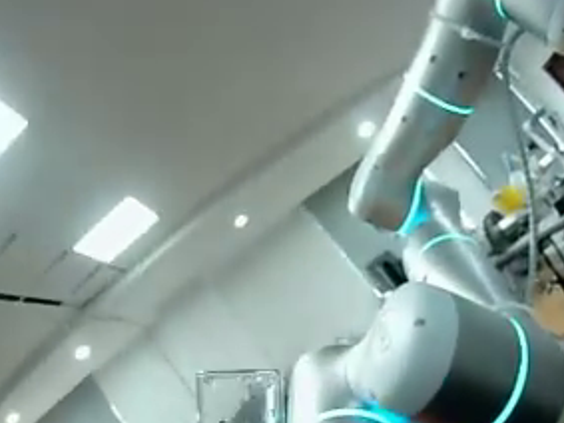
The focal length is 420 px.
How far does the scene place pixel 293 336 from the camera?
497.9 centimetres

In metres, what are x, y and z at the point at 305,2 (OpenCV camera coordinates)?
(0.180, -1.382, 2.531)

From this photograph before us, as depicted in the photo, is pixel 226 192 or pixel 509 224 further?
pixel 509 224

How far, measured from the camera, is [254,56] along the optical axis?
8.792 ft

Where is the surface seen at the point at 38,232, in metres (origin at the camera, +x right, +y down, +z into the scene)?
(-1.553, 0.054, 2.430)

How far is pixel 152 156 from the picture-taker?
2.796 m

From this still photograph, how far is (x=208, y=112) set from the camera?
2.848 m

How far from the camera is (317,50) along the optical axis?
3.083 metres

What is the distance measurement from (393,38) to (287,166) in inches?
65.90

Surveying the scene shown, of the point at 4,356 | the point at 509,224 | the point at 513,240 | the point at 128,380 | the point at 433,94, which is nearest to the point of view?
the point at 433,94

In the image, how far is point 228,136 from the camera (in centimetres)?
328.2

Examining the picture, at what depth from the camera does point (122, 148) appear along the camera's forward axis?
249.5 cm

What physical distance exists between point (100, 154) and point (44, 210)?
0.490m

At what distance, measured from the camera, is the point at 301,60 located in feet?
10.118

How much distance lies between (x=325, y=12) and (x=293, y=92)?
81.1 centimetres

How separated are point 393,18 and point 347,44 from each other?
20.87 inches

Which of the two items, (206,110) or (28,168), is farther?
(206,110)

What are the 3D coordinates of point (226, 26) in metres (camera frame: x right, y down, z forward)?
(-0.285, -1.091, 2.285)

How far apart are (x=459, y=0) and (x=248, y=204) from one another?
4007mm

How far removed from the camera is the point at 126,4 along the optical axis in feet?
5.580

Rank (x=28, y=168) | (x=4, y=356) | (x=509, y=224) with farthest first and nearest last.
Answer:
1. (x=509, y=224)
2. (x=4, y=356)
3. (x=28, y=168)

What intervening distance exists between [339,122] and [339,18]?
1.452 meters

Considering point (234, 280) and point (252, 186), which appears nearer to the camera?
point (252, 186)
